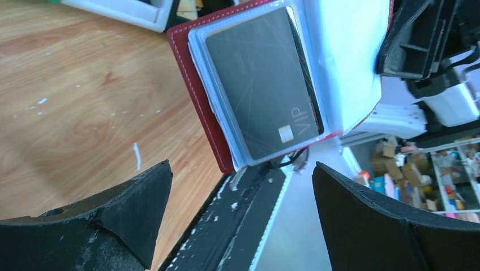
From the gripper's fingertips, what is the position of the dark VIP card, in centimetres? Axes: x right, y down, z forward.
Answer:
(0.8, -6.9, -0.7)
